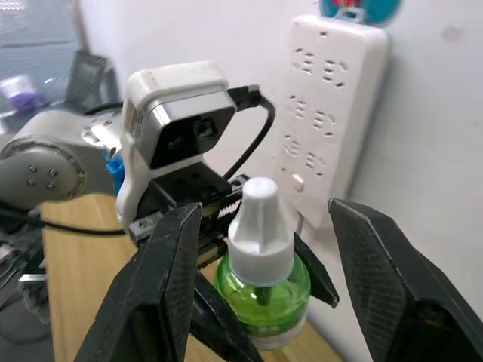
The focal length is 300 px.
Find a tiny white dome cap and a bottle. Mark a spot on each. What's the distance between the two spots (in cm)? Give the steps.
Tiny white dome cap: pixel (260, 237), depth ≈ 11.7 cm
Bottle: pixel (262, 277), depth ≈ 12.1 cm
Offset in the image plane ≈ 1.7 cm
Depth offset = 12.1 - 11.7 = 0.4 cm
Distance = √(offset in the image plane² + depth offset²) = √(1.7² + 0.4²) = 1.7 cm
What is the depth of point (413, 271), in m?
0.063
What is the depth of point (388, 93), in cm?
23.2
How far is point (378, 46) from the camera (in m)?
0.198
